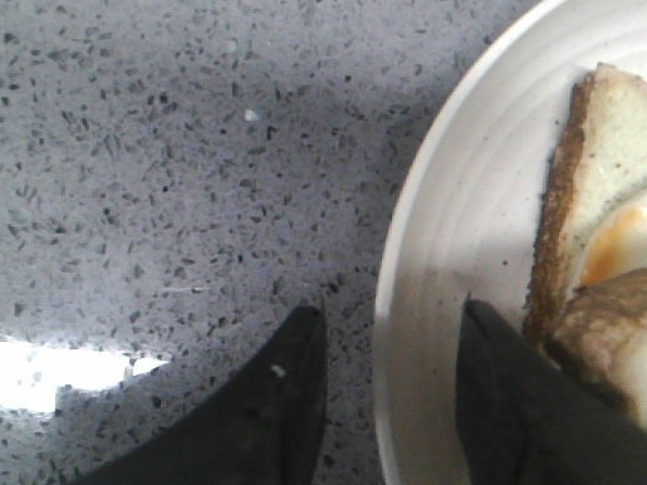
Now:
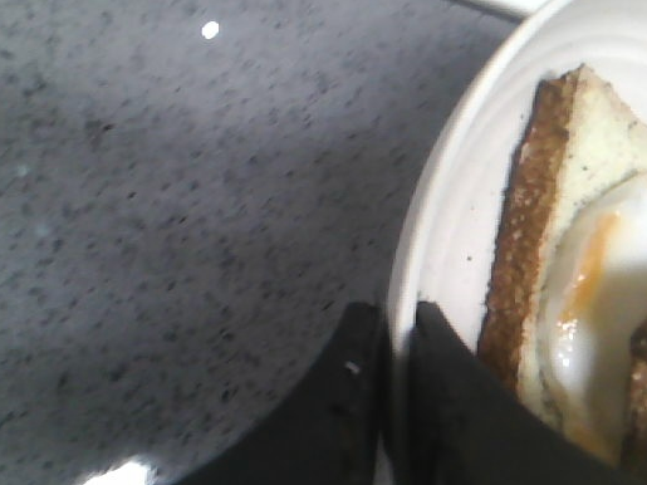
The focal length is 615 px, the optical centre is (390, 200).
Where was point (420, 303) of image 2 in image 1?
on the gripper
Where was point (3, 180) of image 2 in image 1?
[211, 54]
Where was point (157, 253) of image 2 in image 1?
[377, 148]
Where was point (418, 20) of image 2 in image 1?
out of view
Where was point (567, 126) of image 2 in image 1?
moved
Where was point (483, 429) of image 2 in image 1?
on the gripper
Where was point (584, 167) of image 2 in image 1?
moved
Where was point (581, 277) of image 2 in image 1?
moved
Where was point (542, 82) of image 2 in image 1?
moved
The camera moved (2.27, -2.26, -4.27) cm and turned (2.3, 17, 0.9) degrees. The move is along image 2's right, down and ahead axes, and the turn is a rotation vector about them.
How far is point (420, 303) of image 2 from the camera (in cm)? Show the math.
Match in image 1: it moves with the camera, so can't triangulate
Estimated depth ≈ 11.8 cm
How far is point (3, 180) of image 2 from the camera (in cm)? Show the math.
Match in image 1: (211, 54)
Lens distortion: small
Corrected for the turn = (211, 54) rotated by (-2.3, -17, -0.9) degrees = (-12, 65)
Parallax in y = 65 - 180 = -115 px
Pixels from centre = 65 - 200 = -135 px
Depth = (focal length · move down - pixels from centre · move ahead) / parallax = (615 · (-2.26) - (-135) · (-4.27)) / (-115) = (-1389.9 - 576.45) / (-115) = -1966.35 / (-115) = 17.1 cm
